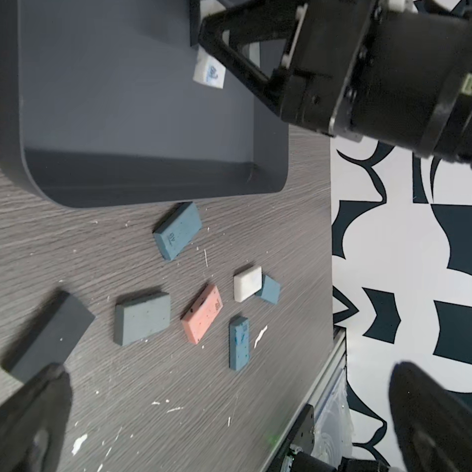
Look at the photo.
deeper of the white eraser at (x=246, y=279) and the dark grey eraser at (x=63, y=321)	The white eraser.
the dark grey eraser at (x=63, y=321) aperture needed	2.6 centimeters.
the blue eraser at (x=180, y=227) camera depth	27.0 centimeters.
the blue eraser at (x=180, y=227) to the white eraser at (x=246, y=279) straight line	12.8 centimeters.
